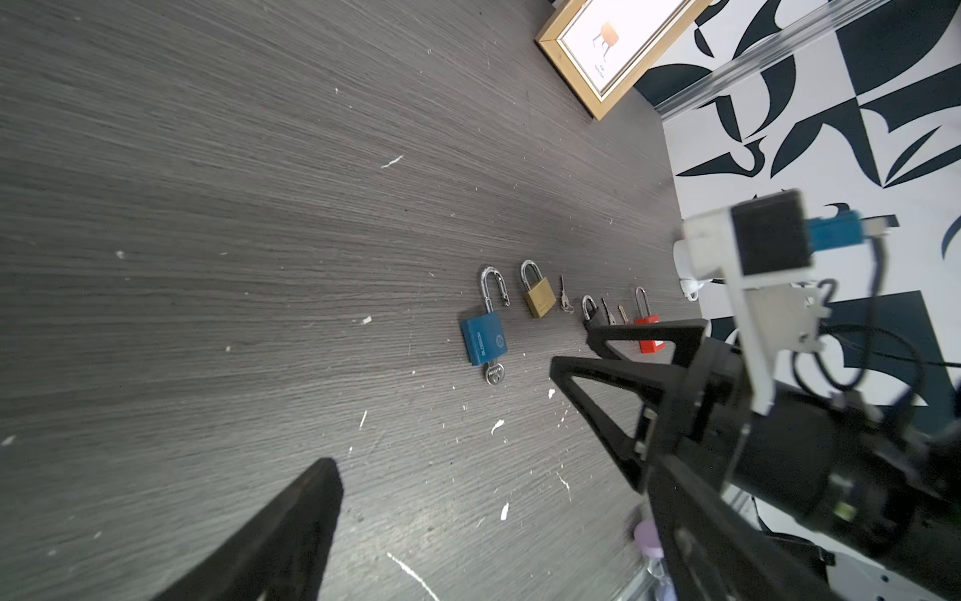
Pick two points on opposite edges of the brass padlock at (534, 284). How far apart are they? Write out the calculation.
Real size: about 5.4 cm
Edges: (525, 260), (546, 312)
Size in the image = sqrt((546 - 525)^2 + (312 - 260)^2) = 56 px
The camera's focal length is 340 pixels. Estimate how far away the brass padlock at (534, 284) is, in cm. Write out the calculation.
Depth = focal length * real size / size in the image = 340 * 5.4 / 56 = 32.8 cm
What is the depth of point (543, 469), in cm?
30.2
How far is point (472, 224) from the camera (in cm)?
30.3
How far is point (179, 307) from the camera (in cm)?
16.1
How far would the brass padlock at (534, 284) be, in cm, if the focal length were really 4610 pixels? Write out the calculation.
Depth = focal length * real size / size in the image = 4610 * 5.4 / 56 = 444.5 cm
